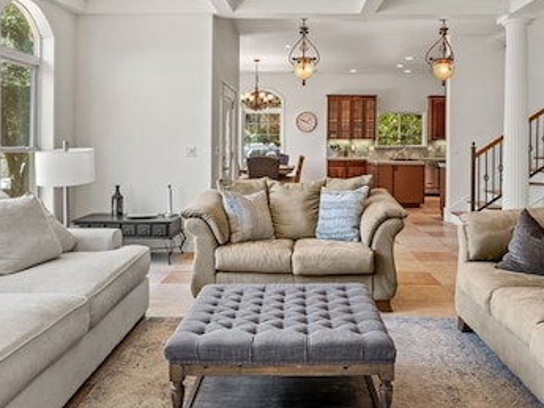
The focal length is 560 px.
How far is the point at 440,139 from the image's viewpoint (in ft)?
42.0

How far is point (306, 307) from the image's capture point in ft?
9.17

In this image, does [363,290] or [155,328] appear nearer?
[363,290]

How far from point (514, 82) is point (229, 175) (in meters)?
4.02

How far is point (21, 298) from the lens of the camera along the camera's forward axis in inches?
107

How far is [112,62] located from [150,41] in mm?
477

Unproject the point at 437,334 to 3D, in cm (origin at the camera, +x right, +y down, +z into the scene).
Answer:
(108, 84, 367)

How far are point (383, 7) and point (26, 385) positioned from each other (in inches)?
201

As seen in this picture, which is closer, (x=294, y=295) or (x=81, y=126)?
(x=294, y=295)

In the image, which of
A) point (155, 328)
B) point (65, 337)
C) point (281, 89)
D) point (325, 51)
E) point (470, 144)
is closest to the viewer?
point (65, 337)

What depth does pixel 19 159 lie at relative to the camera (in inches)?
213

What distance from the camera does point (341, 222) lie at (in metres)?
4.49

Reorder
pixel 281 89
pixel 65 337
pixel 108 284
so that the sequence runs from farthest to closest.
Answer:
pixel 281 89
pixel 108 284
pixel 65 337

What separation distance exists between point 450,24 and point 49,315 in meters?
6.56

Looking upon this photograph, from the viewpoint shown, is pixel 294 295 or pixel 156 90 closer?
pixel 294 295

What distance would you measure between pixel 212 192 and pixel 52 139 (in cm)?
215

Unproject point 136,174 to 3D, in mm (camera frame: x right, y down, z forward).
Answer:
(-1492, -340, 6254)

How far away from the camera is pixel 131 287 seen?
364 centimetres

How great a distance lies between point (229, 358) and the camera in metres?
2.30

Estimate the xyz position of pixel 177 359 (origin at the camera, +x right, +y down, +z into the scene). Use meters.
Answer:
(-0.38, 0.62, 2.31)

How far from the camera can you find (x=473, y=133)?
27.6 feet

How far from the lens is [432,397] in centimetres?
279

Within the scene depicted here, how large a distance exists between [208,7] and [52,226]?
10.5 ft
